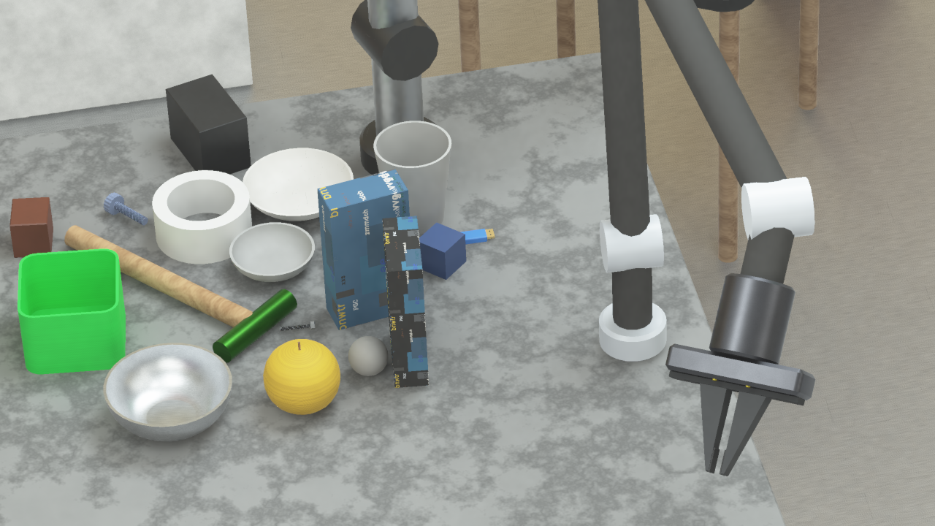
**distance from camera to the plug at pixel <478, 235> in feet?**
14.3

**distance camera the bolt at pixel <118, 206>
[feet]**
14.5

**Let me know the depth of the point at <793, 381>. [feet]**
12.0

